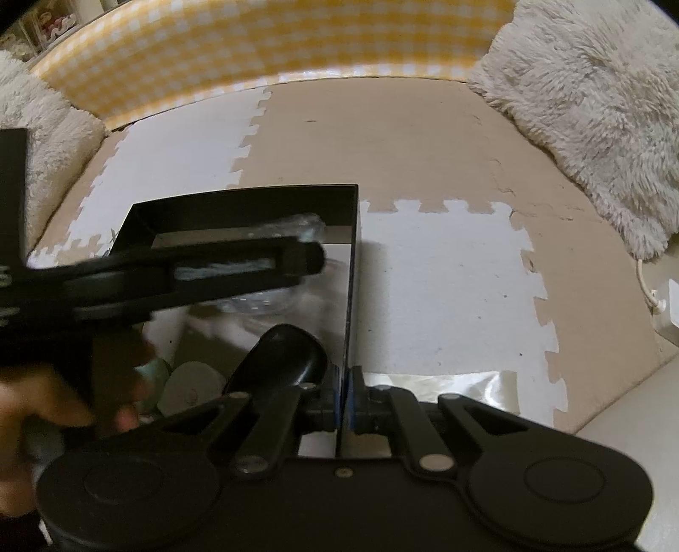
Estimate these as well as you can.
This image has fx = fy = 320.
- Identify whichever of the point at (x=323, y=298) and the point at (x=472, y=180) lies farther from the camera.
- the point at (x=472, y=180)
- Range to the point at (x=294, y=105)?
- roughly 37.9 centimetres
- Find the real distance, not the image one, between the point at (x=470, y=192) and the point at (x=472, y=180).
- roughly 1.8 centimetres
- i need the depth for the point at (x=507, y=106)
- roughly 32.1 centimetres
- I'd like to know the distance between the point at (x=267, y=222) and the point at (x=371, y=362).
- roughly 13.5 centimetres
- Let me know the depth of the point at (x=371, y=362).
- roughly 21.9 centimetres
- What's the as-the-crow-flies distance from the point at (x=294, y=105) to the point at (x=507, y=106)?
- roughly 29.0 centimetres
